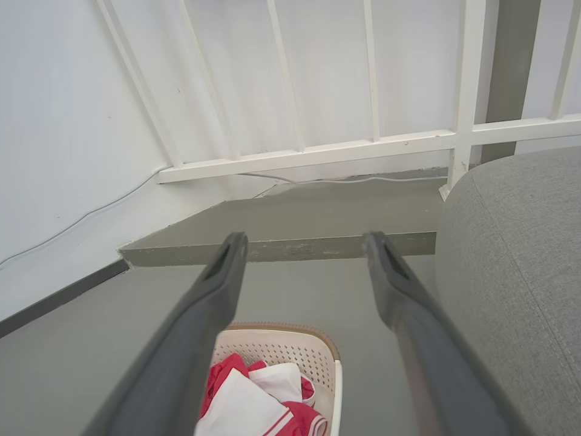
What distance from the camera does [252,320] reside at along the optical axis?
0.684 m

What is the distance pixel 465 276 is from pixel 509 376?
0.448ft

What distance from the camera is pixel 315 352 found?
0.470m

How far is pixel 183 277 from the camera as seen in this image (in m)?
0.868

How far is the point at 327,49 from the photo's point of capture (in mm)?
851

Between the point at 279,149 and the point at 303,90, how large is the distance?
0.681 feet

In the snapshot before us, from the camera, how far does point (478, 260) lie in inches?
13.05

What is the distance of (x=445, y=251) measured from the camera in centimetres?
44.8

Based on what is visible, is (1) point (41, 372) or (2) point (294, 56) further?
(2) point (294, 56)

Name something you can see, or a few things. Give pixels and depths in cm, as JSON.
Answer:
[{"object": "basket", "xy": [284, 345], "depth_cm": 50.1}]

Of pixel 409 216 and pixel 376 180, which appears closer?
pixel 409 216

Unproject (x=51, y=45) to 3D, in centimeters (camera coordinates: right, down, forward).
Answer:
(-55.9, -40.2, 66.6)

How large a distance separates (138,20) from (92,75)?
7.23 inches

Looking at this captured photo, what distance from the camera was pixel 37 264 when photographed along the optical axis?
81.8cm

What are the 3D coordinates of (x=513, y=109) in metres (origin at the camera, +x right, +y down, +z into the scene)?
(0.624, -0.302, 0.796)

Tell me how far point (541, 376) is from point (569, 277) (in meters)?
0.087

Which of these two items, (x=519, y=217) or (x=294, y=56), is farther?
(x=294, y=56)

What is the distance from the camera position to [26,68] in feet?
2.151
